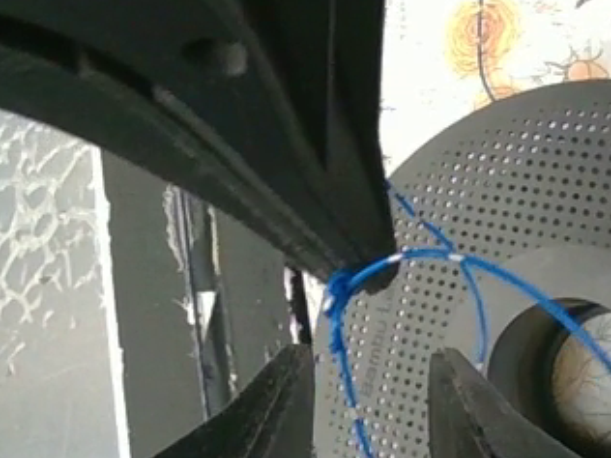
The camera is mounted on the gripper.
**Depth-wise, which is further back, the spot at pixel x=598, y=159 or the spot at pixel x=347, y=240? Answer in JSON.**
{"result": "spot at pixel x=598, y=159"}

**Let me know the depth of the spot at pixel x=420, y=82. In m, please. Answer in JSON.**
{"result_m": 0.388}

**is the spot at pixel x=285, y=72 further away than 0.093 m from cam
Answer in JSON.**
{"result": true}

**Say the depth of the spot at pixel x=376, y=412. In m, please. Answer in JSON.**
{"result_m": 0.301}

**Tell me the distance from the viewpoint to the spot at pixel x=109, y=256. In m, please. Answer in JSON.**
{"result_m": 0.491}

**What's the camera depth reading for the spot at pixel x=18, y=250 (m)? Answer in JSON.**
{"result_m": 0.544}

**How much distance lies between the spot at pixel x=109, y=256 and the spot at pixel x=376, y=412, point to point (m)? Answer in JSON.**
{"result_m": 0.240}

